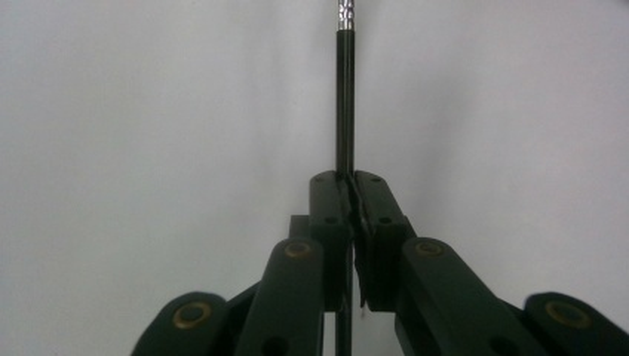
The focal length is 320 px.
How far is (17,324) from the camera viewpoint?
0.121 m

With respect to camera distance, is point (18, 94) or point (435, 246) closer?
point (435, 246)

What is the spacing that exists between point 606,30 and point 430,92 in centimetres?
9.8

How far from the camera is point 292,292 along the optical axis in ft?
0.187

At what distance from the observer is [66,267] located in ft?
0.407

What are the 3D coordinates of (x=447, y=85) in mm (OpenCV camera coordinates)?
(61, -43, 147)

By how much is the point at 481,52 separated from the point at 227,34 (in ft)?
0.381

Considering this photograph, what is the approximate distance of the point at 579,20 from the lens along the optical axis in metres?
0.157

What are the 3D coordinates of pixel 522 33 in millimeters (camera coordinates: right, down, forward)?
(100, -70, 153)

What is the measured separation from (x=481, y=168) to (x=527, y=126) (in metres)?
0.031

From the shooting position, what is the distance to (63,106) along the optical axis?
0.421ft

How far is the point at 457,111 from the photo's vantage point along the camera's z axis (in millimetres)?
146

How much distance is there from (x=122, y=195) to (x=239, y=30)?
0.084 m

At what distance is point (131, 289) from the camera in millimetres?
126

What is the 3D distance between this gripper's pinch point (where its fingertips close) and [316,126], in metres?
0.040

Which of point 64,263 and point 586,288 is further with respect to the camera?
point 586,288

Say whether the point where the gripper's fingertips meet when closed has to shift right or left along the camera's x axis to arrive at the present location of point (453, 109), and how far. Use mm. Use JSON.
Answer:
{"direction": "right", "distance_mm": 53}

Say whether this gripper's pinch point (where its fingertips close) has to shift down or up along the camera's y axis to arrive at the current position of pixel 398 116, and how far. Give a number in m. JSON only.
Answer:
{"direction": "up", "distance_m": 0.035}

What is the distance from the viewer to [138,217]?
128 mm

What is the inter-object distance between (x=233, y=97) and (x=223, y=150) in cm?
2.3

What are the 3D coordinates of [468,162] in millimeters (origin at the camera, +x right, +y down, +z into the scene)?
(69, -7, 145)

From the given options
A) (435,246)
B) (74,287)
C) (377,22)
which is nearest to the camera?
(435,246)

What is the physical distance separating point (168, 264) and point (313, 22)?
119mm

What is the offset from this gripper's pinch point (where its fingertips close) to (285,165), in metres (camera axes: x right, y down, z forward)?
(-0.022, -0.013, 0.023)

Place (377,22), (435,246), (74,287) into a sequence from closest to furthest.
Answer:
(435,246)
(74,287)
(377,22)

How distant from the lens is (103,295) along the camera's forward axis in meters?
0.125
